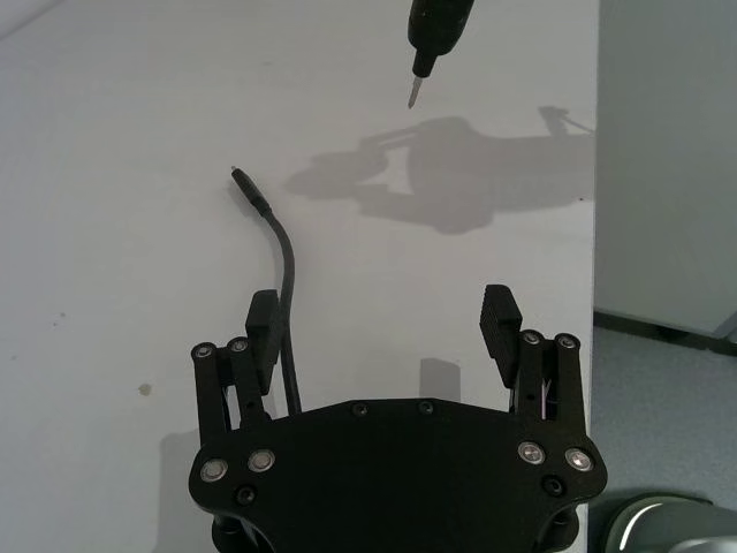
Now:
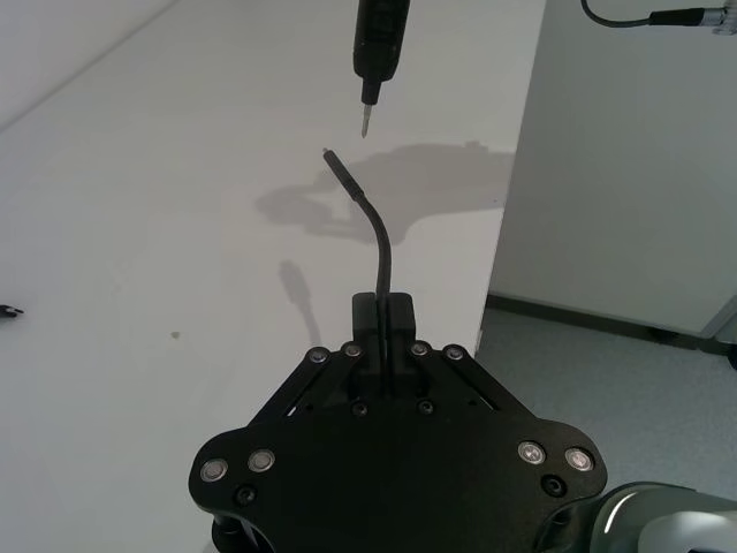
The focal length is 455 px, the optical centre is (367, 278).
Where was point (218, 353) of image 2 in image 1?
hidden
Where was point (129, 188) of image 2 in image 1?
[94, 166]
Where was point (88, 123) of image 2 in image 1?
[42, 83]
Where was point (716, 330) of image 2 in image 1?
[730, 330]
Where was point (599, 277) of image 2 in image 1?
[611, 273]
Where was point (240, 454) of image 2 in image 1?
on the gripper
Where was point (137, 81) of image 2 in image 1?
[107, 34]
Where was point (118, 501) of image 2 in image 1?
out of view
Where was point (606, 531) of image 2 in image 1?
[624, 549]
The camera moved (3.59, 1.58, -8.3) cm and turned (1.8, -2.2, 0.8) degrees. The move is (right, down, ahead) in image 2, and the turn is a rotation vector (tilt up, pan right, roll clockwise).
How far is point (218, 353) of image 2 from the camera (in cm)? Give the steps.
In image 1: hidden, so can't triangulate
Estimated depth ~ 27.7 cm
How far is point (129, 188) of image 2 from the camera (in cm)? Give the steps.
In image 1: (94, 166)
Lens distortion: small
With the camera's turn undone = (94, 166) rotated by (-1.8, 2.2, -0.8) degrees = (118, 187)
Shift in x = 118 - 129 = -11 px
Pixels from centre = 118 - 367 = -249 px
Depth = (focal length * move right - pixels from centre * move ahead) / shift = (455 * 3.59 - (-249) * (-8.3)) / (-11) = (1633.45 - 2066.7) / (-11) = -433.25 / (-11) = 39.4 cm
